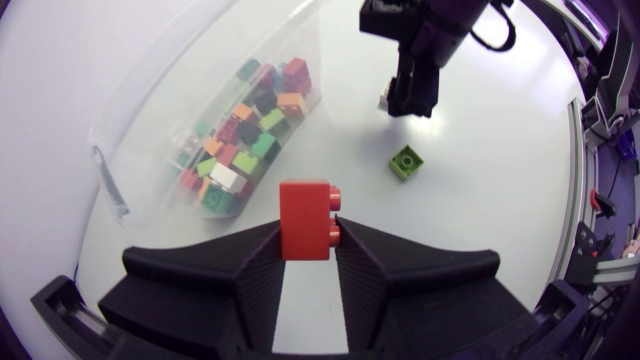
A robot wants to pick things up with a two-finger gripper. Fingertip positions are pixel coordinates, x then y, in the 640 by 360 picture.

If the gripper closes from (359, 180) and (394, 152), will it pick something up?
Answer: No

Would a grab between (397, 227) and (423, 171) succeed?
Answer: No

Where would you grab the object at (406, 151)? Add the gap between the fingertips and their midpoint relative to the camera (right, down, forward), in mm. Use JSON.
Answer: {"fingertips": [[387, 143], [425, 184]], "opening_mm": 72, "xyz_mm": [121, 1, 267]}

